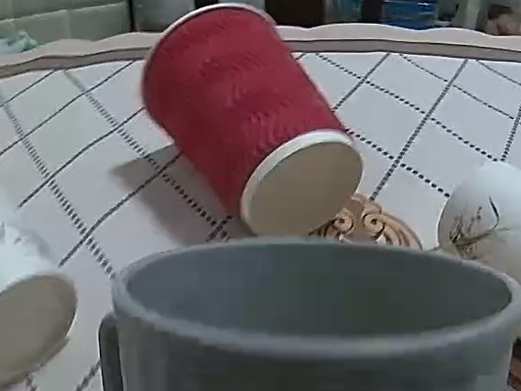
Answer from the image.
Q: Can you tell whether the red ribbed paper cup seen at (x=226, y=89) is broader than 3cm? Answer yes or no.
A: Yes
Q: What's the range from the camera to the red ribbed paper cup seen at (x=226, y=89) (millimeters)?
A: It's about 250mm away.
